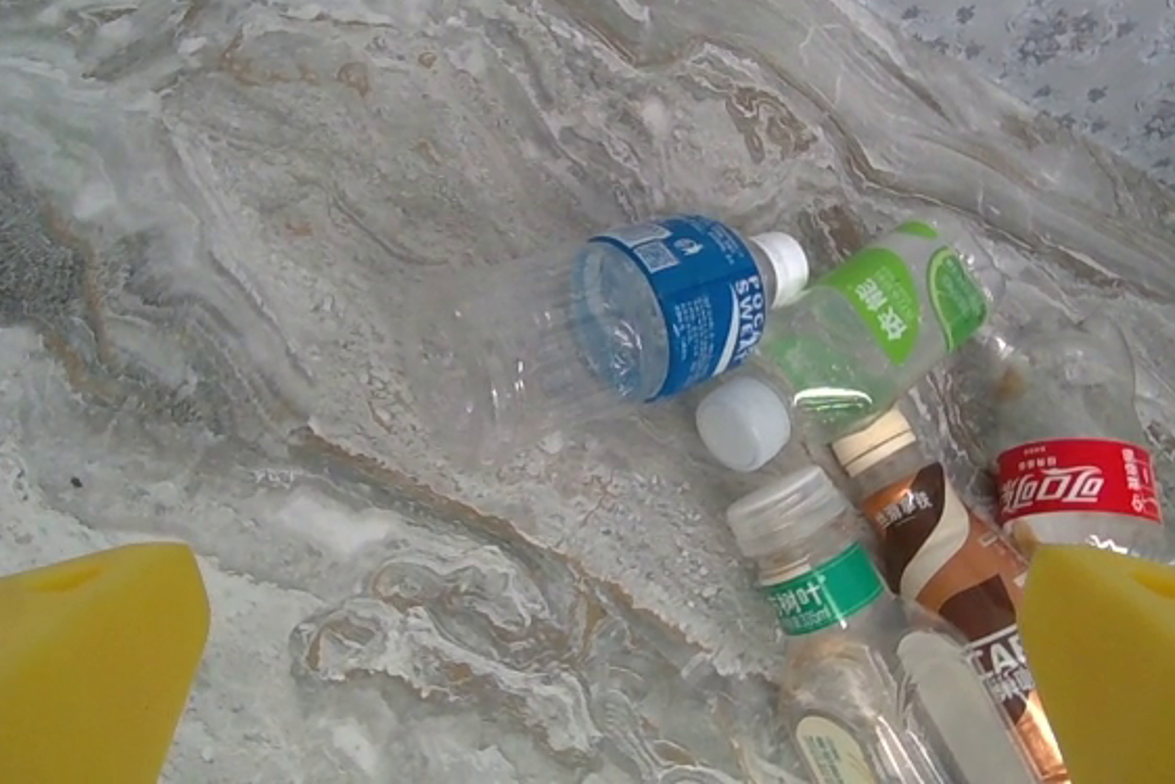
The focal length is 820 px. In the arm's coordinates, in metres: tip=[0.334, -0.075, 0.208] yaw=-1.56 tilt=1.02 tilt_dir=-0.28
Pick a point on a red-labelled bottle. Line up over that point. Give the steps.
Red-labelled bottle: at (1075, 481)
Going straight down, the gripper lands at: (343, 679)
Offset right in the picture ≈ 0.277 m
Offset up in the picture ≈ 0.078 m
Picture right, in the arm's axes = (cos(yaw), sin(yaw)) = (cos(-1.56), sin(-1.56)) = (0.011, -1.000)
Picture up, in the arm's axes = (-sin(yaw), cos(yaw)) = (1.000, 0.011)
Move = offset right × picture right + offset up × picture up = 0.277 × (0.011, -1.000) + 0.078 × (1.000, 0.011) = (0.081, -0.276) m
Goal = tip + move = (0.334, -0.075) + (0.081, -0.276) = (0.415, -0.351) m
Distance to move = √(0.081² + (-0.276)²) = 0.288 m
Lined up to begin with (within 0.02 m)? 0.288 ≥ 0.02, so no
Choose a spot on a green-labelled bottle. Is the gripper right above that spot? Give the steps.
Green-labelled bottle: at (883, 314)
Going straight down, the gripper lands at: (343, 679)
Offset right in the picture ≈ 0.178 m
Offset up in the picture ≈ 0.131 m
Picture right, in the arm's axes = (cos(yaw), sin(yaw)) = (cos(-1.56), sin(-1.56)) = (0.011, -1.000)
Picture up, in the arm's axes = (-sin(yaw), cos(yaw)) = (1.000, 0.011)
Move = offset right × picture right + offset up × picture up = 0.178 × (0.011, -1.000) + 0.131 × (1.000, 0.011) = (0.133, -0.177) m
Goal = tip + move = (0.334, -0.075) + (0.133, -0.177) = (0.467, -0.252) m
Distance to move = √(0.133² + (-0.177)²) = 0.221 m
Lined up (within 0.02 m)? 0.221 ≥ 0.02, so no
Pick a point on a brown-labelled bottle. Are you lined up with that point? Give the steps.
Brown-labelled bottle: at (914, 521)
Going straight down, the gripper lands at: (343, 679)
Offset right in the picture ≈ 0.204 m
Offset up in the picture ≈ 0.059 m
Picture right, in the arm's axes = (cos(yaw), sin(yaw)) = (cos(-1.56), sin(-1.56)) = (0.011, -1.000)
Picture up, in the arm's axes = (-sin(yaw), cos(yaw)) = (1.000, 0.011)
Move = offset right × picture right + offset up × picture up = 0.204 × (0.011, -1.000) + 0.059 × (1.000, 0.011) = (0.061, -0.203) m
Goal = tip + move = (0.334, -0.075) + (0.061, -0.203) = (0.395, -0.278) m
Distance to move = √(0.061² + (-0.203)²) = 0.212 m
Lined up (within 0.02 m)? 0.212 ≥ 0.02, so no
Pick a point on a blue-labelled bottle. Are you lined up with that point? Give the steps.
Blue-labelled bottle: at (653, 314)
Going straight down, the gripper lands at: (343, 679)
Offset right in the picture ≈ 0.075 m
Offset up in the picture ≈ 0.109 m
Picture right, in the arm's axes = (cos(yaw), sin(yaw)) = (cos(-1.56), sin(-1.56)) = (0.011, -1.000)
Picture up, in the arm's axes = (-sin(yaw), cos(yaw)) = (1.000, 0.011)
Move = offset right × picture right + offset up × picture up = 0.075 × (0.011, -1.000) + 0.109 × (1.000, 0.011) = (0.110, -0.074) m
Goal = tip + move = (0.334, -0.075) + (0.110, -0.074) = (0.444, -0.149) m
Distance to move = √(0.110² + (-0.074)²) = 0.133 m
Lined up (within 0.02 m)? 0.133 ≥ 0.02, so no
